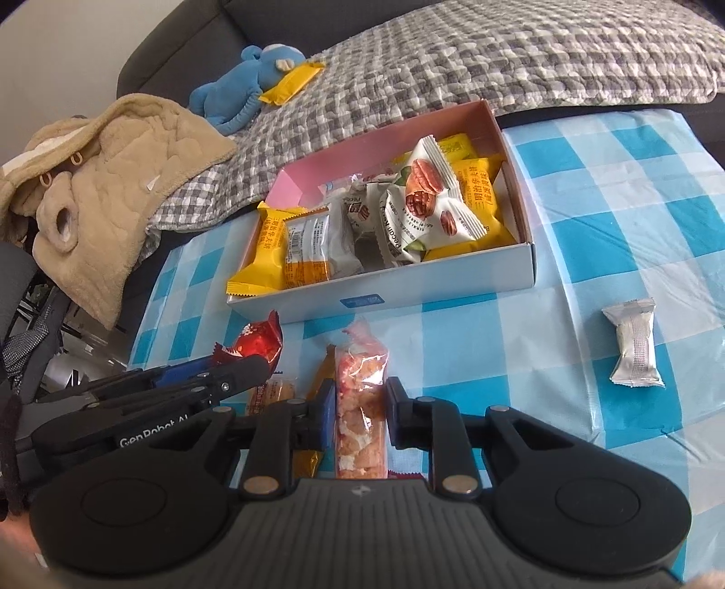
Depth estimate for the point at (191, 397), please. In cm, please. Leave out the unit.
12.9
Please tell me whether the point at (178, 252) or the point at (268, 221) is farther from the camera.
point at (178, 252)
distance camera the point at (172, 118)
In cm, please. Leave out the unit.
63.9
Estimate the camera's range to the point at (142, 328). In cm, please. Leave out the unit.
46.0
Depth comparison between the point at (537, 396) and the point at (532, 106): which is farther?
point at (532, 106)
what is distance between the point at (172, 118) and the point at (191, 397)
In cm, please. Leave out the unit.
81.7
Can you measure the point at (178, 252) to the point at (142, 328) (cm)? Leave out the unit.
14.2
